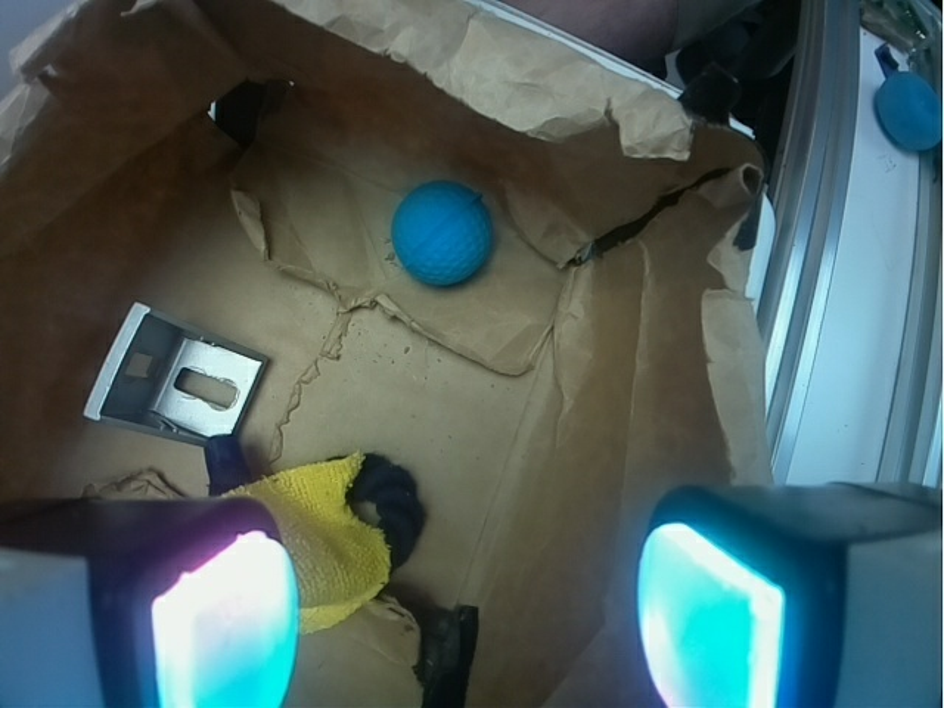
The span of the matte blue ball @ (x=440, y=221) from edge to edge is 39 mm.
